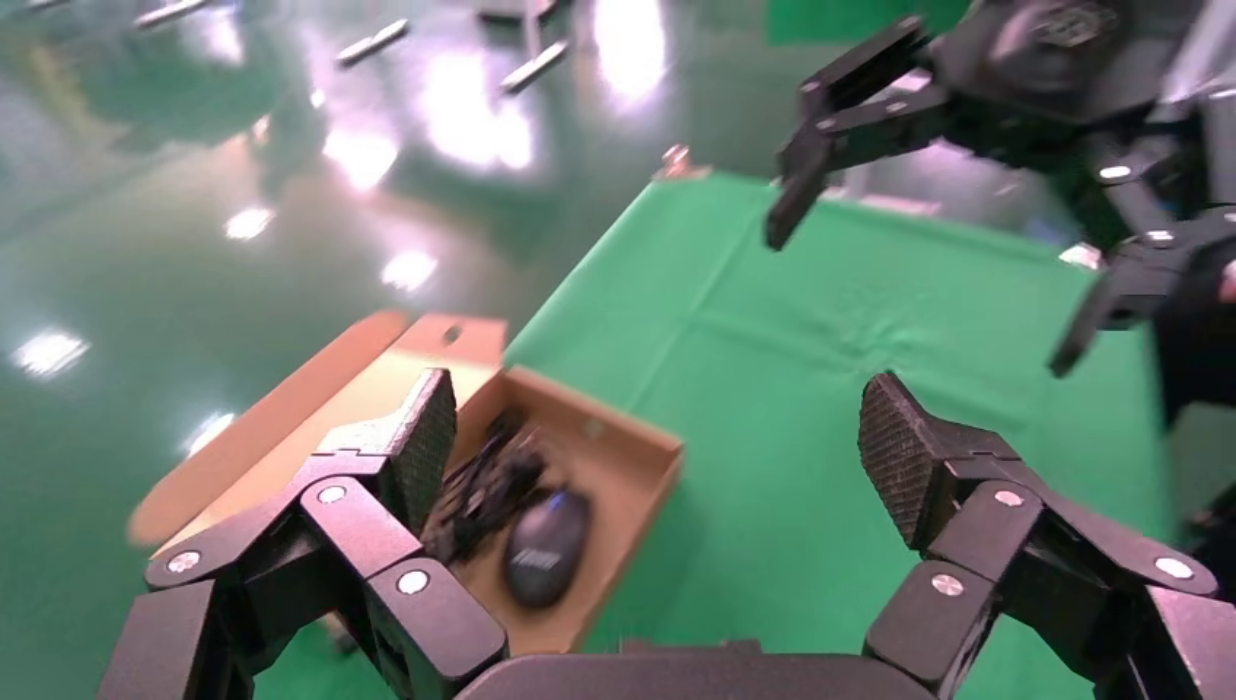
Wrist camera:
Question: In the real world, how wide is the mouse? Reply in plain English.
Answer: The breadth of the mouse is about 5.6 cm.

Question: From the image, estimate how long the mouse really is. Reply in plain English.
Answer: The longest visible dimension of the mouse is 9.4 cm.

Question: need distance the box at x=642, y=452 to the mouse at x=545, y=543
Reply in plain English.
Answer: A string stretched from the box to the mouse would measure 11.6 cm.

